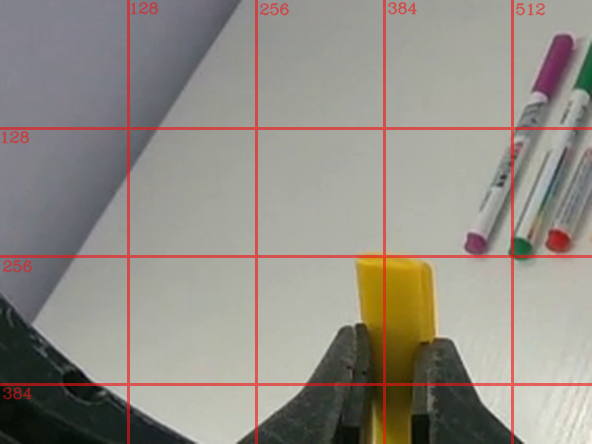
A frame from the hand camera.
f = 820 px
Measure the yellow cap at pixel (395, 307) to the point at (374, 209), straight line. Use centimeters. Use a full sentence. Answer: The distance from the yellow cap at pixel (395, 307) to the point at (374, 209) is 35.3 centimetres.
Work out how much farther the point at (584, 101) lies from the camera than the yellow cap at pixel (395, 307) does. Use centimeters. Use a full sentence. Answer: The depth offset of the point at (584, 101) relative to the yellow cap at pixel (395, 307) is 26.6 centimetres.
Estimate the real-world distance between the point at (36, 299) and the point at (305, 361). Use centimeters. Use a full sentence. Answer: The segment joining the point at (36, 299) and the point at (305, 361) has a length of 41.7 centimetres.
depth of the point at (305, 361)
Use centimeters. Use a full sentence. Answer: Relative to the camera, the point at (305, 361) sits at a depth of 45.3 centimetres.
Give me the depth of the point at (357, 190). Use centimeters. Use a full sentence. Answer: The scene depth at the point at (357, 190) is 51.5 centimetres.
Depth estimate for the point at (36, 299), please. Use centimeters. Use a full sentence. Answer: From the lens, the point at (36, 299) is about 79.5 centimetres away.
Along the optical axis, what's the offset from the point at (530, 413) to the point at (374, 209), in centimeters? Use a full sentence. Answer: The depth of the point at (374, 209) minus the depth of the point at (530, 413) comes out to 16.4 centimetres.
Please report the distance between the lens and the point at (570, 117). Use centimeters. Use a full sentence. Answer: Measured from the camera, the point at (570, 117) is 40.3 centimetres away.
